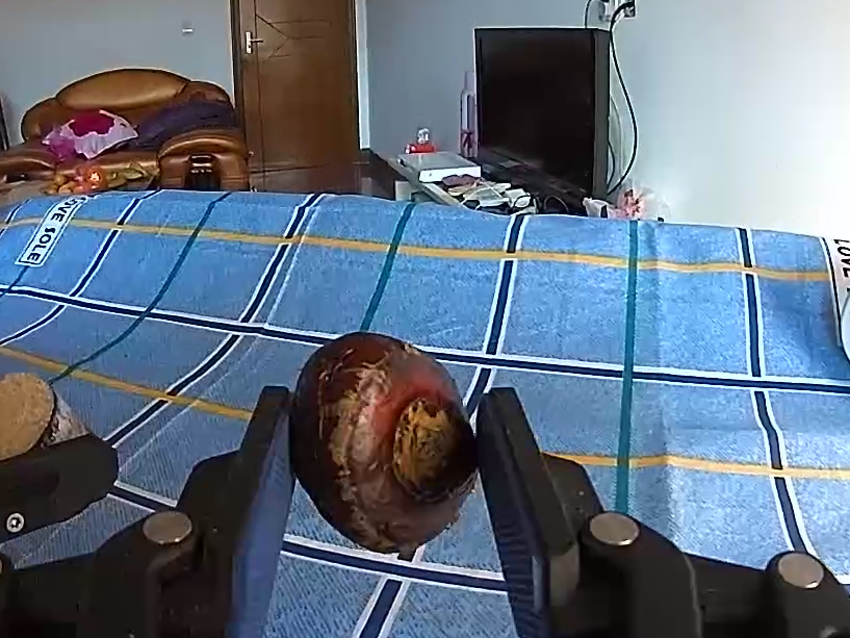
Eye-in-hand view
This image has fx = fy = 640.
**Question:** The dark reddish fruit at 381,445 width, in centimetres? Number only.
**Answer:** 3.4

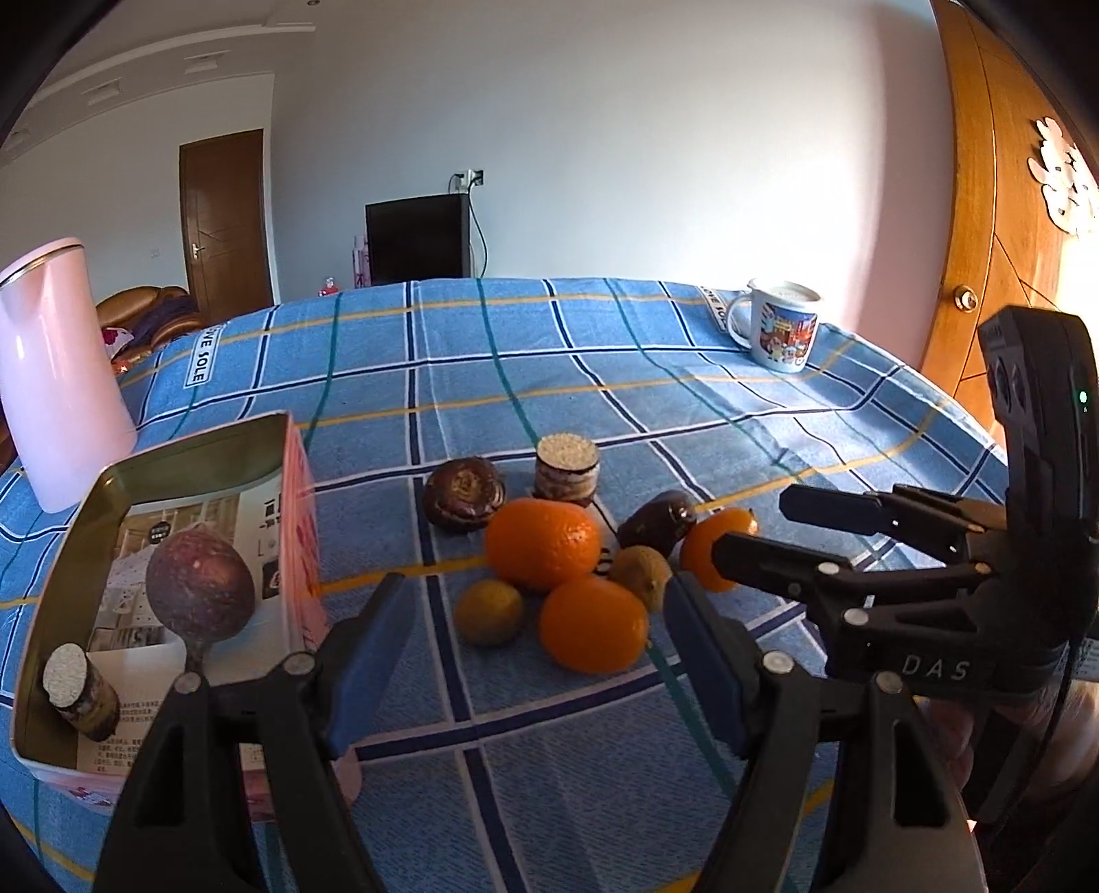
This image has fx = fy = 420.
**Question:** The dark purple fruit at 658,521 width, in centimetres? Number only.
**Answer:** 2.3

